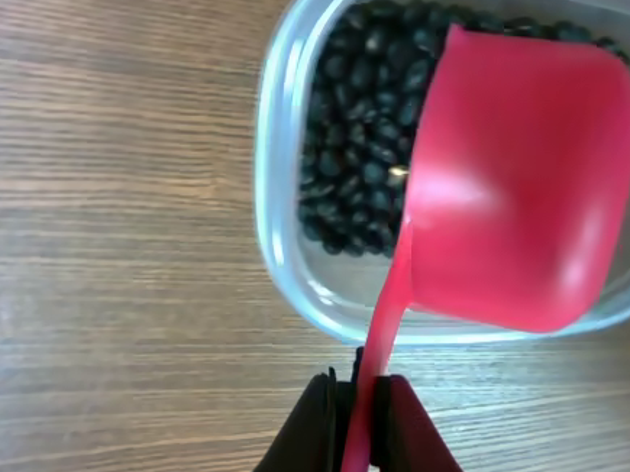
Prompt: Tell me whether the black beans @ (358, 128) is closer to the camera than pixel (133, 171). Yes or no?
Response: yes

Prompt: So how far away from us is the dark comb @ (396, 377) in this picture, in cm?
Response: I can't answer that: there isn't a dark comb in the photo.

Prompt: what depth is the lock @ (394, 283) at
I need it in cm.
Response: No lock in view, so I can't say.

Prompt: What's the z-distance of pixel (381, 84) from the camera, in cm?
Response: Roughly 15.6 cm from the viewpoint.

